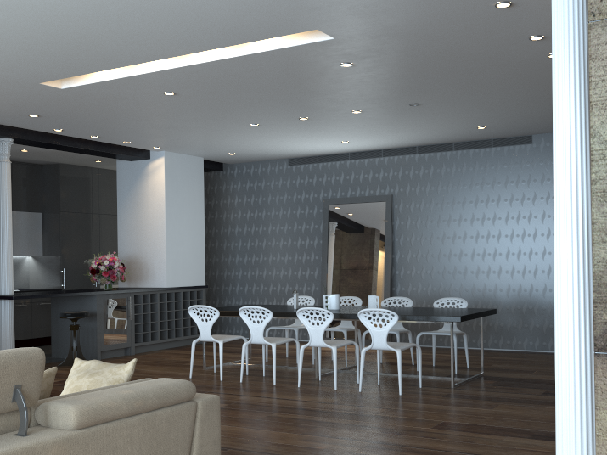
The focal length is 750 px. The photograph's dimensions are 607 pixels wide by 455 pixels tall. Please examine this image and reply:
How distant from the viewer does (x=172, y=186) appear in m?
11.6

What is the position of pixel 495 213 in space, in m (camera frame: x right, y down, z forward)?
(2.72, -0.20, 10.62)

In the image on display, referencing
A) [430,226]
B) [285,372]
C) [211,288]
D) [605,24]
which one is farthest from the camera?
[211,288]

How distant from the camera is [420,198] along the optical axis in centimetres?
1122

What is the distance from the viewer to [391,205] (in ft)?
37.4

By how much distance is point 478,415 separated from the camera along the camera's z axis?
20.1ft

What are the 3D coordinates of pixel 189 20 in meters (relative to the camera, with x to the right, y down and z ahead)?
(-0.80, -1.45, 5.36)

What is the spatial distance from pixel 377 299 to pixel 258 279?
4610 mm

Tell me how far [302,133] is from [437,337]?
3610mm

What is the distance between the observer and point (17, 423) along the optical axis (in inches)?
127

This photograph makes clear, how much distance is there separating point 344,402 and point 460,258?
4633mm

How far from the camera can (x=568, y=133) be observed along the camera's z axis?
309 cm

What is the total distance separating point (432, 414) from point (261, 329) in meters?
2.37

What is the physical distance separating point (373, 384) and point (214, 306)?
19.1 feet

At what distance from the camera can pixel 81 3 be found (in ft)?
16.4

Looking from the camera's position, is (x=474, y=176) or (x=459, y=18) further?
(x=474, y=176)

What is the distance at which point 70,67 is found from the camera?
6.59m

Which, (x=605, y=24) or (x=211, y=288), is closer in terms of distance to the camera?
(x=605, y=24)

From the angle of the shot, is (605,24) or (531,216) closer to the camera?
(605,24)

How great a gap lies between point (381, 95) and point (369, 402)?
314 centimetres

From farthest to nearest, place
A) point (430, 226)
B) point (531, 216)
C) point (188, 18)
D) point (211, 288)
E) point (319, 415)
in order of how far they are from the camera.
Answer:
point (211, 288) > point (430, 226) > point (531, 216) > point (319, 415) > point (188, 18)

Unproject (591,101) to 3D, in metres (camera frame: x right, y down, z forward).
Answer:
(0.87, -0.38, 2.28)

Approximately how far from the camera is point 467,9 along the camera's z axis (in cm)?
518
